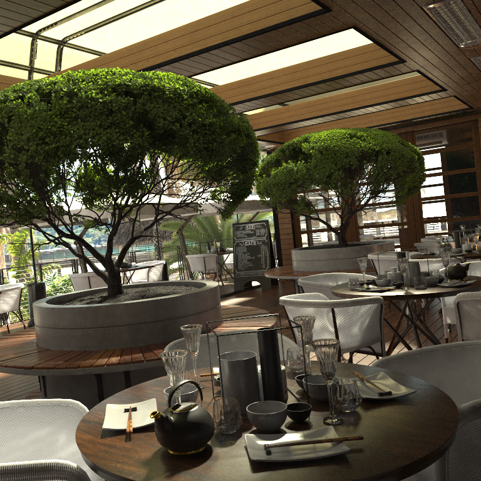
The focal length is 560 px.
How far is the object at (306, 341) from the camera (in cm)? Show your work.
Edge pixels: (307, 315), (307, 374)
Actual size ≈ 21.4 cm
Size in the image = 374 - 315 = 59 px
Depth = focal length × actual size / size in the image = 560 × 21.4 / 59 = 203.1 cm
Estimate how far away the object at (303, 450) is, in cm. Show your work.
Edge pixels: (246, 447), (362, 437)
Actual size ≈ 29.6 cm
Size in the image = √((362 - 246)² + (447 - 437)²) = 116 px
Depth = focal length × actual size / size in the image = 560 × 29.6 / 116 = 142.9 cm
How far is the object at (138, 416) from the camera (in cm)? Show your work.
Edge pixels: (104, 416), (157, 409)
Actual size ≈ 16.7 cm
Size in the image = √((157 - 104)² + (416 - 409)²) = 53 px
Depth = focal length × actual size / size in the image = 560 × 16.7 / 53 = 176.5 cm
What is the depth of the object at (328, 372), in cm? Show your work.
Edge pixels: (325, 338), (328, 424)
Actual size ≈ 24.7 cm
Size in the image = √((328 - 325)² + (424 - 338)²) = 86 px
Depth = focal length × actual size / size in the image = 560 × 24.7 / 86 = 160.8 cm
